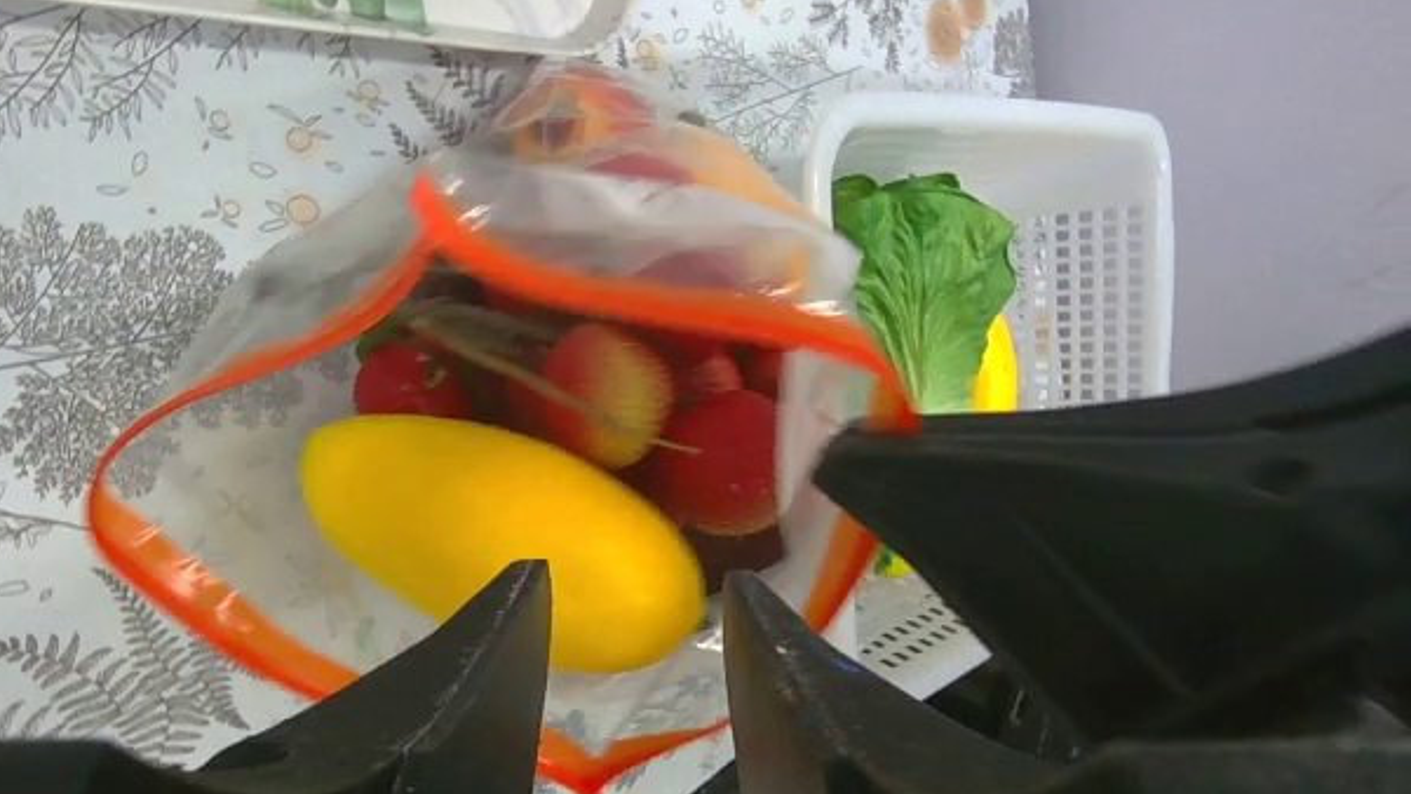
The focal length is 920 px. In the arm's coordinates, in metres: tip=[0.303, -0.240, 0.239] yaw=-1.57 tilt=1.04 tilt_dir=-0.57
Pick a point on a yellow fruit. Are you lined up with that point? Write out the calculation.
Yellow fruit: pixel (433, 501)
Going straight down, the gripper lands at: (200, 493)
Offset right in the picture ≈ 0.019 m
Offset up in the picture ≈ 0.005 m
Picture right, in the arm's axes = (cos(yaw), sin(yaw)) = (cos(-1.57), sin(-1.57)) = (0.001, -1.000)
Picture up, in the arm's axes = (-sin(yaw), cos(yaw)) = (1.000, 0.001)
Move = offset right · picture right + offset up · picture up = 0.019 · (0.001, -1.000) + 0.005 · (1.000, 0.001) = (0.005, -0.019) m
New position = tip + move = (0.303, -0.240) + (0.005, -0.019) = (0.308, -0.259) m
Distance to move = √(0.005² + (-0.019)²) = 0.01965 m
Lined up (within 0.02 m)? 0.01965 < 0.02, so yes
